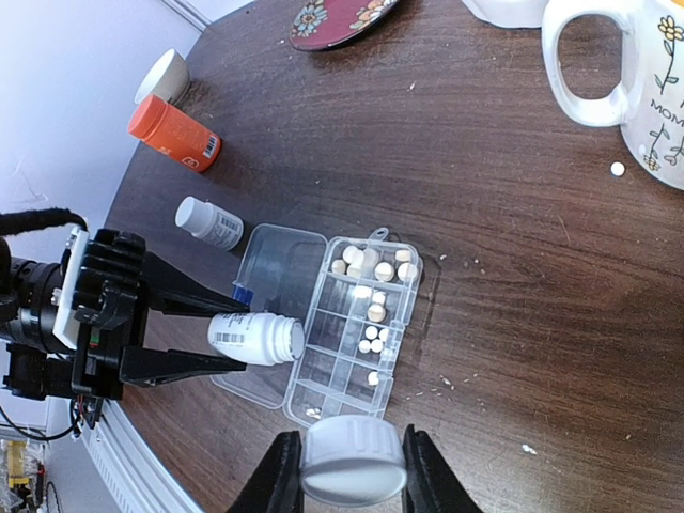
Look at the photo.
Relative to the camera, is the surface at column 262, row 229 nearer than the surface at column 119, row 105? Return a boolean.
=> True
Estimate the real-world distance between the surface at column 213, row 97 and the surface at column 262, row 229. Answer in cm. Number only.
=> 29.4
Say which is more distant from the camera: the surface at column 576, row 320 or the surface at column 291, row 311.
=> surface at column 291, row 311
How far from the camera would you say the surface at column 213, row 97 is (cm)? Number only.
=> 48.0
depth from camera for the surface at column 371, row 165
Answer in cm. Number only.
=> 27.3
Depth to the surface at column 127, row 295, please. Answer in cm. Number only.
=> 11.9
